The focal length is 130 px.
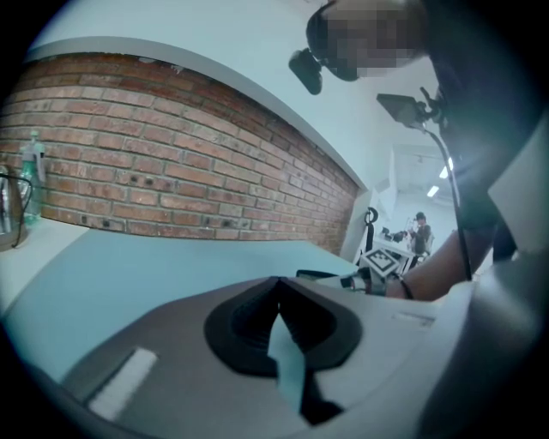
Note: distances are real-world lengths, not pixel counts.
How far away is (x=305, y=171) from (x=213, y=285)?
777mm

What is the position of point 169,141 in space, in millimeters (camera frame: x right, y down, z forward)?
(-386, -267, 349)

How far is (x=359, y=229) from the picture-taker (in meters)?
1.421

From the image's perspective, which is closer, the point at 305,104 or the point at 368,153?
the point at 305,104

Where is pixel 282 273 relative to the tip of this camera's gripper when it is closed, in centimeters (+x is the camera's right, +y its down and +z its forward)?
(1.3, 16.7, 36.9)

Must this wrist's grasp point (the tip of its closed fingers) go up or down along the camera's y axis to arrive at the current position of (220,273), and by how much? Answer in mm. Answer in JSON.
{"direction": "down", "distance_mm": 129}

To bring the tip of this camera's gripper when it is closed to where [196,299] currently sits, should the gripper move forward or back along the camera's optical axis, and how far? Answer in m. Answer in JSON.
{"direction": "back", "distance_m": 0.045}

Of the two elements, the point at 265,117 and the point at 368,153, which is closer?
the point at 265,117

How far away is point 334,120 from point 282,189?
55.7 cm

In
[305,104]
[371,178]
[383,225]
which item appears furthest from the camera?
[383,225]

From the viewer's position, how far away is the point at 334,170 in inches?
40.68

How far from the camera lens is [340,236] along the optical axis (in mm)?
1443

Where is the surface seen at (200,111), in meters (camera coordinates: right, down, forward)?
(-0.296, -0.406, 0.376)

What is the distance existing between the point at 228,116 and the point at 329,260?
0.891 meters

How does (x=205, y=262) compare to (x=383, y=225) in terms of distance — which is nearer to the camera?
(x=205, y=262)

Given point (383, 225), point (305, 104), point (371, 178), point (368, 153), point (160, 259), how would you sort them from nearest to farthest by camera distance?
point (160, 259) < point (305, 104) < point (368, 153) < point (371, 178) < point (383, 225)

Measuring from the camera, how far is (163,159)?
13.92 inches

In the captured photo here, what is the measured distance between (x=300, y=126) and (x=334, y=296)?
73.3cm

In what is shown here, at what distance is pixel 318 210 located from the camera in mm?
1007

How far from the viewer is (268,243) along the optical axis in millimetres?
715

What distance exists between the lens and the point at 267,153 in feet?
1.992

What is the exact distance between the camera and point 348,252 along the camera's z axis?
4.779 feet

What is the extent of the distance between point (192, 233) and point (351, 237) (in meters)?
1.624

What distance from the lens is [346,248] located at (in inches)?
58.40

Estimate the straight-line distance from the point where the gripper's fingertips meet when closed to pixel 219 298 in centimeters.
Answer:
6.0

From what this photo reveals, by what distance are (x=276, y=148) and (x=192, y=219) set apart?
1.719 feet

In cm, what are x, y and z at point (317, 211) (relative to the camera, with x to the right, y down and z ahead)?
(32.1, -3.9, 100.4)
